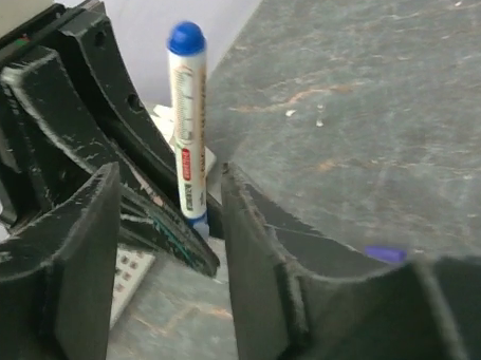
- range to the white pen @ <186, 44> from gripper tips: 0.042 m.
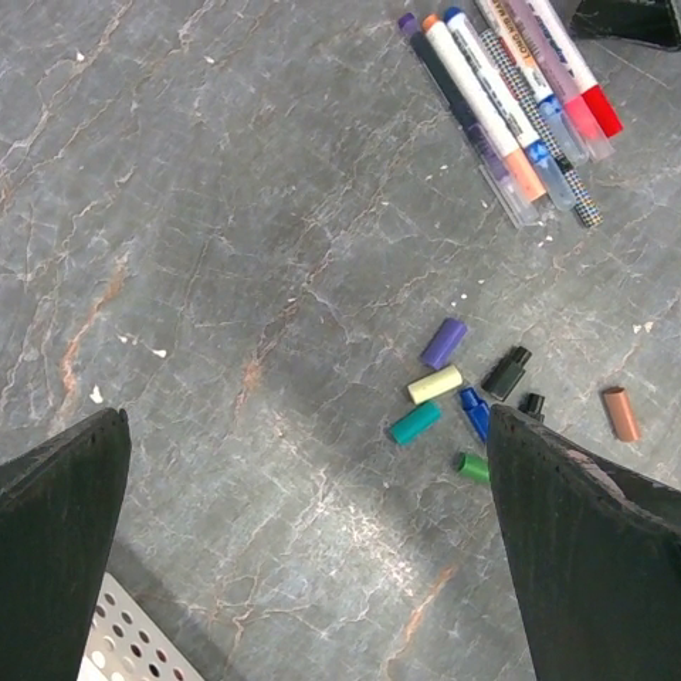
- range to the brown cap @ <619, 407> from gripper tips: 0.274 m.
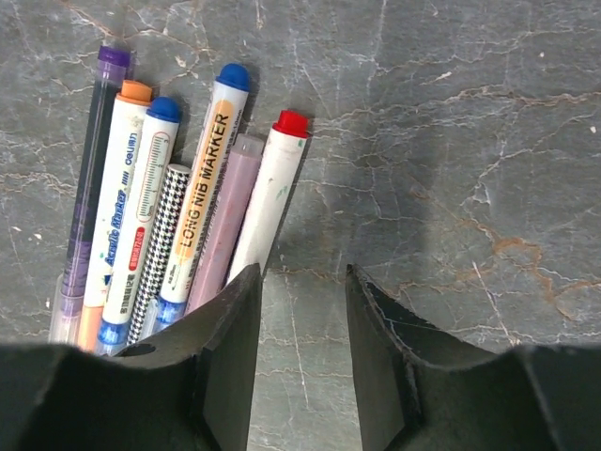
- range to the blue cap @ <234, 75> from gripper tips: 0.073 m.
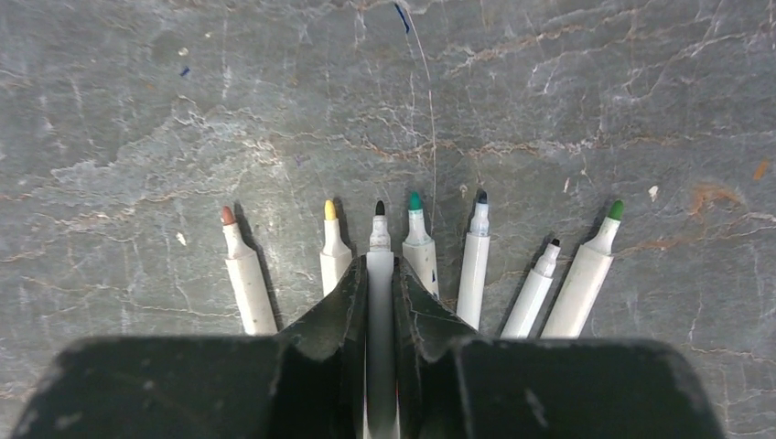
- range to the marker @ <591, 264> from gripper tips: 0.079 m.
